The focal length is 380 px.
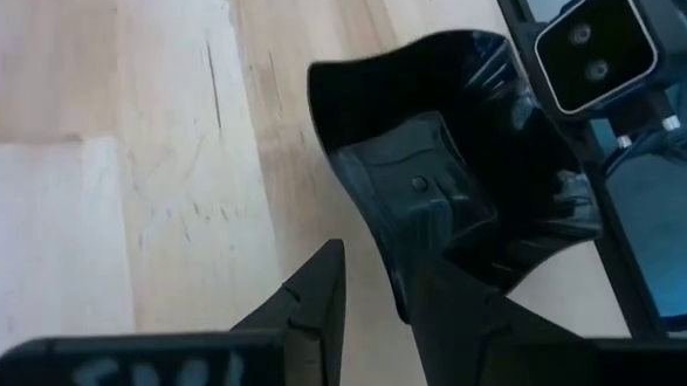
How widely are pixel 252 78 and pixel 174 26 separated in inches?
1.38

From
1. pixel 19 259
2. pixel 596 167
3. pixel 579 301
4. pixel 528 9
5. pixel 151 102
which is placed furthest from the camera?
pixel 528 9

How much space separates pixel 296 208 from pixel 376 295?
0.138ft

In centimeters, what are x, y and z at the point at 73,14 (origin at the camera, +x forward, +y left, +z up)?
(13.4, 9.7, 6.4)

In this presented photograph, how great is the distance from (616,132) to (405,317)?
0.135 metres

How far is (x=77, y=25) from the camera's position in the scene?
134 millimetres

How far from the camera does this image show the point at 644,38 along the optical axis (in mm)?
145

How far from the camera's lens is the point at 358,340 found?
130 millimetres

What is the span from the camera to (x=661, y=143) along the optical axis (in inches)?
6.25

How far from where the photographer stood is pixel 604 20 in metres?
0.155

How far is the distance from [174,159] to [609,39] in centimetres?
17.7

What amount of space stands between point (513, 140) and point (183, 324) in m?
0.132

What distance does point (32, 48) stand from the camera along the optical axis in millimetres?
127

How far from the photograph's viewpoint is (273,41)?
6.09 inches

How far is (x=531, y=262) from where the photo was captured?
0.393ft

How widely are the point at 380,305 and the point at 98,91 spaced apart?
0.123m

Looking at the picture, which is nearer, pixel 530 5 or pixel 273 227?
pixel 273 227

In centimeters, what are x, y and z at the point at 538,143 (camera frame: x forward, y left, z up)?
(14.0, -7.3, 1.8)

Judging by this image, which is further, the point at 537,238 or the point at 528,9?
the point at 528,9

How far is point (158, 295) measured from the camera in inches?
4.58

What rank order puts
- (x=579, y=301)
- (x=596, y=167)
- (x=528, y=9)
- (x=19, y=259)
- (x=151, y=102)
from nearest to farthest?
(x=19, y=259)
(x=151, y=102)
(x=579, y=301)
(x=596, y=167)
(x=528, y=9)

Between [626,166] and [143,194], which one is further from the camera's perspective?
[626,166]

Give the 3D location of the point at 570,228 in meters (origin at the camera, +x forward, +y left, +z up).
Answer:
(0.131, -0.079, -0.012)
